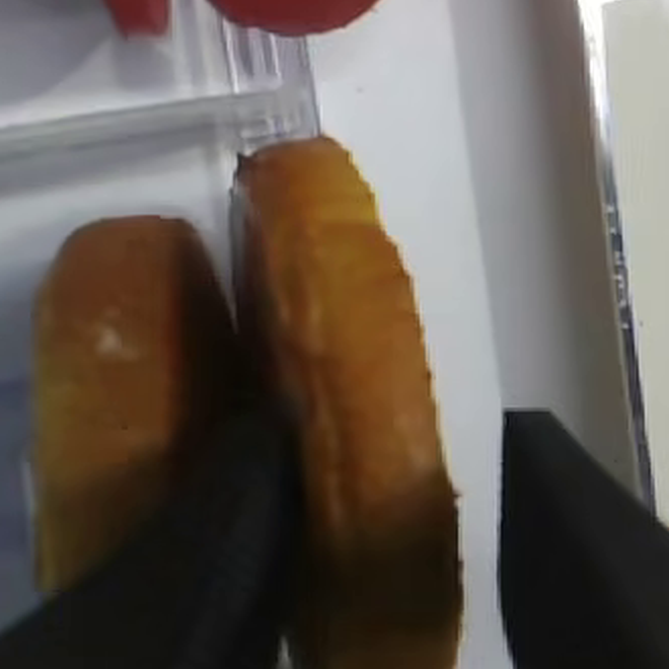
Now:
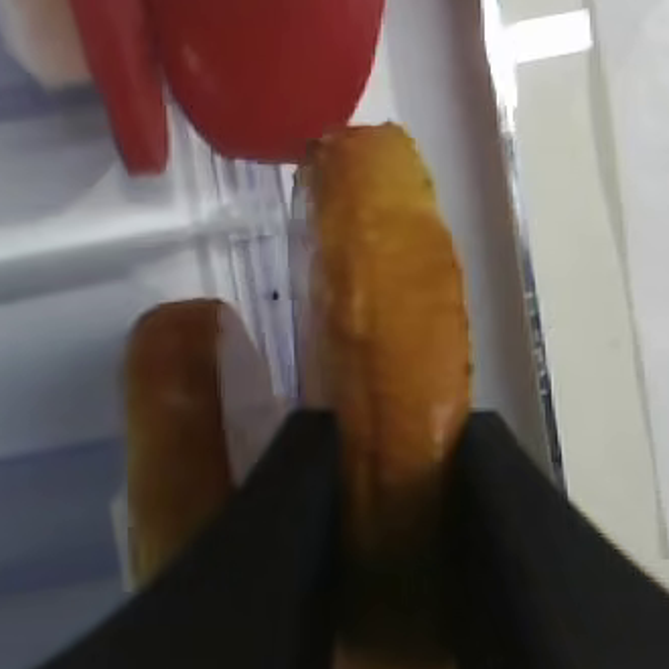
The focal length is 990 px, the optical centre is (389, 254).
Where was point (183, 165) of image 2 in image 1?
[188, 42]
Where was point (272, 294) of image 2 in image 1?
hidden
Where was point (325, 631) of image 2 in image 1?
on the gripper
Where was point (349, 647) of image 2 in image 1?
moved
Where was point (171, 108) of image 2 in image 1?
out of view
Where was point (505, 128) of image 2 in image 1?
[579, 12]
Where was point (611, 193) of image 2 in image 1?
out of view
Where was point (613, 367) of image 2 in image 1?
out of view
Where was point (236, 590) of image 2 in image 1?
on the gripper
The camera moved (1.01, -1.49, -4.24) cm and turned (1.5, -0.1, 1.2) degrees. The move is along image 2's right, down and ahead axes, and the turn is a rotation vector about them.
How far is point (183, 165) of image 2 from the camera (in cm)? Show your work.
Match in image 1: (188, 42)
Lens distortion: small
Without the rotation = (188, 42) rotated by (-1.5, 0.1, -1.2) degrees = (187, 73)
Shift in y = 73 - 165 = -92 px
Pixels from centre = 73 - 254 = -181 px
Depth = (focal length * move down - pixels from centre * move ahead) / shift = (990 * (-1.49) - (-181) * (-4.24)) / (-92) = (-1475.1 - 767.44) / (-92) = -2242.54 / (-92) = 24.4 cm
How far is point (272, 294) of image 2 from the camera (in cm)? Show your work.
Match in image 1: hidden, so can't triangulate
Estimated depth ≈ 25.7 cm
